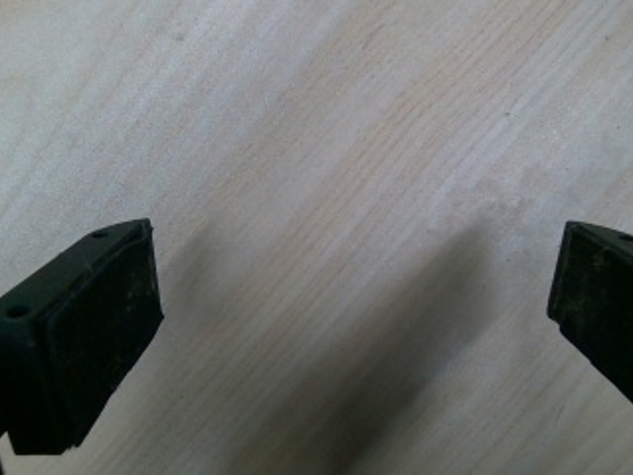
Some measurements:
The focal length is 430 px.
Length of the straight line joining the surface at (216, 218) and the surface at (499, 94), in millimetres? Somewhere around 81 millimetres.
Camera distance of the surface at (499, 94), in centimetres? I'd say 11 centimetres.
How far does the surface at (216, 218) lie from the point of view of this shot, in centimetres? About 11 centimetres from the camera.
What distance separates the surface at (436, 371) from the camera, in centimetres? The surface at (436, 371) sits about 11 centimetres away.
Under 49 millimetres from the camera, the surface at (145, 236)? no
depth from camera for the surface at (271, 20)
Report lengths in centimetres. The depth is 11 centimetres.
